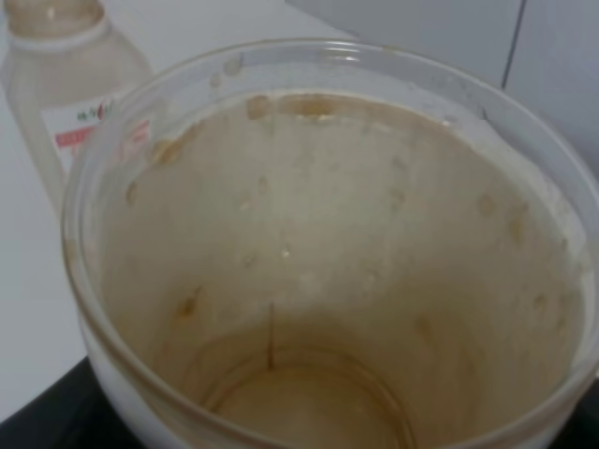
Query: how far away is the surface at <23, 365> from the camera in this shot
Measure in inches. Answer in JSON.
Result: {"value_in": 10.5}
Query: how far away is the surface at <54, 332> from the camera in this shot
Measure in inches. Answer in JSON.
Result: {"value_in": 11.1}
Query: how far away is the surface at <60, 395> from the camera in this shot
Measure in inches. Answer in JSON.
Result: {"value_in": 3.6}
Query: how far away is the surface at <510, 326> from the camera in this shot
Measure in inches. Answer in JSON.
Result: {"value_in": 5.1}
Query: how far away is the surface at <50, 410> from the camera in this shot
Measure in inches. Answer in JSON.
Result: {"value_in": 3.4}
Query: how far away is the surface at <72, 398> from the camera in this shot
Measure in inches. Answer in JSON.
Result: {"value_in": 3.7}
